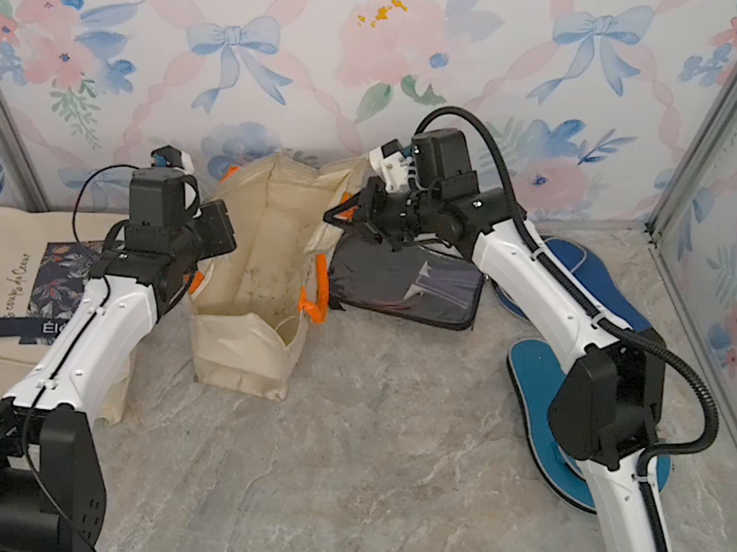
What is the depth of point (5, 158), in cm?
109.9
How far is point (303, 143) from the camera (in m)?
1.129
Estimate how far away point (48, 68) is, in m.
1.006
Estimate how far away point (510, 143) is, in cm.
112.6
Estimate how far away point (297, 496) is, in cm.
90.1
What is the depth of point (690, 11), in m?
0.939
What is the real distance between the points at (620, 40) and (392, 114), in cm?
36.1
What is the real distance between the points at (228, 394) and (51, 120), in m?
0.552
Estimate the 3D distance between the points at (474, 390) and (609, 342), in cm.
42.0
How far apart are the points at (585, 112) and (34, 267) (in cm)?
93.7
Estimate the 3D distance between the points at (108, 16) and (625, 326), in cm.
82.4
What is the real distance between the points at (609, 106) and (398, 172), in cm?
44.0
